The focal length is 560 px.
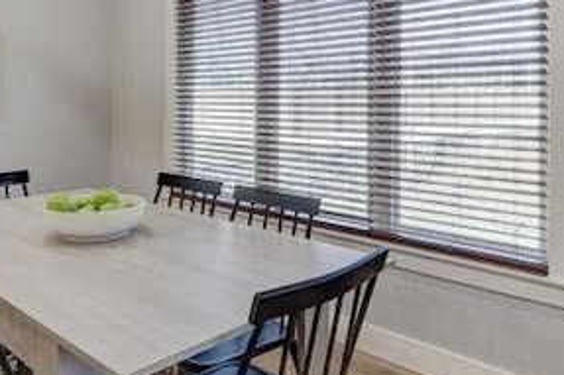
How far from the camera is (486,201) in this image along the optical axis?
2.37 meters

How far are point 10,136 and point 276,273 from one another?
2852mm

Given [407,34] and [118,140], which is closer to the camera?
[407,34]

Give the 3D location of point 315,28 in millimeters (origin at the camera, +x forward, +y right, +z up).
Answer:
(2890, 176, 855)

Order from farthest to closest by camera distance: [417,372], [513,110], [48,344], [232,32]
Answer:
1. [232,32]
2. [417,372]
3. [513,110]
4. [48,344]

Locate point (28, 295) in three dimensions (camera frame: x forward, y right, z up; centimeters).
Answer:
(145, -64, -26)

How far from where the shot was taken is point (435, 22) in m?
2.40

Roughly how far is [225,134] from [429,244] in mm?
1477

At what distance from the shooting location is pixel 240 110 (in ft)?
11.1

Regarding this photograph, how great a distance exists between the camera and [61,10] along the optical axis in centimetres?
388

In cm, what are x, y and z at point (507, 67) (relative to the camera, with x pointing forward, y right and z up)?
(222, 90, 49)

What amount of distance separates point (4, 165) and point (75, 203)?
208cm

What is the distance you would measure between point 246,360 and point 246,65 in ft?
7.76

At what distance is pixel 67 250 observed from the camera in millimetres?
1877

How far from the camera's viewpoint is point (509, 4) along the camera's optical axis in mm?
2180

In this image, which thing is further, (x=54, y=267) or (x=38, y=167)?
(x=38, y=167)

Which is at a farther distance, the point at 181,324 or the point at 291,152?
the point at 291,152

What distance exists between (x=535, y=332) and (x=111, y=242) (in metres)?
1.64

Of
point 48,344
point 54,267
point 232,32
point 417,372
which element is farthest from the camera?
point 232,32

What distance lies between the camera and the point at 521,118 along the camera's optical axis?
222cm

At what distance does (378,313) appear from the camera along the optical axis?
9.24 feet

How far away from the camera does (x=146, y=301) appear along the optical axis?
4.73ft

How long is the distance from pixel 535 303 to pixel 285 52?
1718 millimetres
